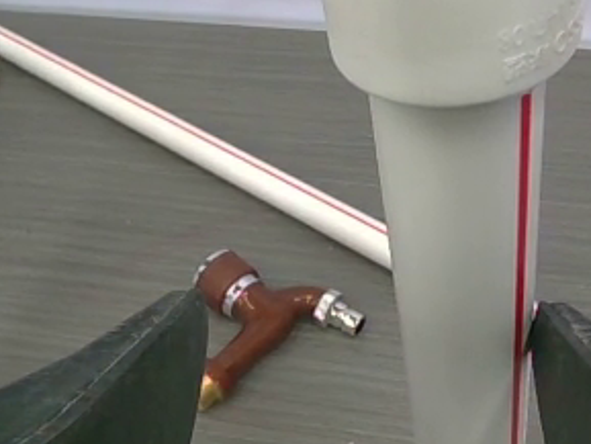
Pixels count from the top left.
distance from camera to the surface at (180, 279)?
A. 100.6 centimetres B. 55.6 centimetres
B
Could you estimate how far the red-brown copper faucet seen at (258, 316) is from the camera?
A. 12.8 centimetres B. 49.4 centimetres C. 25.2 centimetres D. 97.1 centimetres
B
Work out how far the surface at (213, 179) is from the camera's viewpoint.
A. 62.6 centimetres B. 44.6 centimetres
A
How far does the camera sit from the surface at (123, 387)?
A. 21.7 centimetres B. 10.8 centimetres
B
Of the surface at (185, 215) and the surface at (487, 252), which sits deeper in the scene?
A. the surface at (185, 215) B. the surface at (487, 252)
A
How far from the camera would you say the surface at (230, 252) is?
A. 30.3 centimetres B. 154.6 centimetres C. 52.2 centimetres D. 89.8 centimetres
C
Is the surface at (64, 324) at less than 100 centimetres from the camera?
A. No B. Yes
B
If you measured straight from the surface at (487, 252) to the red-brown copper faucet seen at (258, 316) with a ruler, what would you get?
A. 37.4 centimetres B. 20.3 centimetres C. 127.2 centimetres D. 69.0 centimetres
A
